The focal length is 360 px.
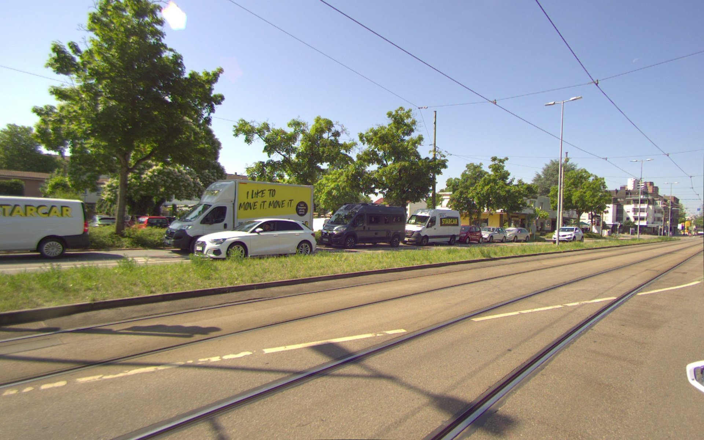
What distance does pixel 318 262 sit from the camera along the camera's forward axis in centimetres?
979

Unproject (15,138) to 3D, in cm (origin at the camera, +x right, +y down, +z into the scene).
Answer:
(-6524, -1556, 6938)

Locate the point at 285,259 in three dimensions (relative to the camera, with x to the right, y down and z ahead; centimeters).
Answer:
(-192, 97, 996)

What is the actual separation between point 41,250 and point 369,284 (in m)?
10.9

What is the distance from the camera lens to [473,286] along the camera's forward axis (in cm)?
827

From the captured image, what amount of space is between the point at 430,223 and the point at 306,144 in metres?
11.0

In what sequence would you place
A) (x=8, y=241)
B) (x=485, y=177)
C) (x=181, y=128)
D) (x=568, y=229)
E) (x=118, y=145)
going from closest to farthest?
(x=8, y=241)
(x=118, y=145)
(x=181, y=128)
(x=568, y=229)
(x=485, y=177)

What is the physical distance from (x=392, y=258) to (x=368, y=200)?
38.4 ft

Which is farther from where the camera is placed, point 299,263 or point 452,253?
point 452,253

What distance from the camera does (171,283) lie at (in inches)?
261

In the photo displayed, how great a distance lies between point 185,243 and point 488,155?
122 ft

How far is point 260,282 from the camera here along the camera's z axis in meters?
7.50

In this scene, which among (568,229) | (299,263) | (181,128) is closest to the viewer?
(299,263)

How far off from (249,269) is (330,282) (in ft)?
6.09

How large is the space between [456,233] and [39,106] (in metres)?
25.4

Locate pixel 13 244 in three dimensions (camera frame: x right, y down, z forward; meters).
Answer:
(-10.53, 0.65, 11.14)

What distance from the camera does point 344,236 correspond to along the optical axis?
2026cm

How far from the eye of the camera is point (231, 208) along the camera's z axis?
15701 mm

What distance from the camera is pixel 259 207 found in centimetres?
1640

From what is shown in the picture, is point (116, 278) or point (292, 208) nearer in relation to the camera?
point (116, 278)

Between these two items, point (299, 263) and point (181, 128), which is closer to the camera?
point (299, 263)

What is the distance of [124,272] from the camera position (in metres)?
7.12

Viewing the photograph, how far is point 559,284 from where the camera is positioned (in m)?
8.99
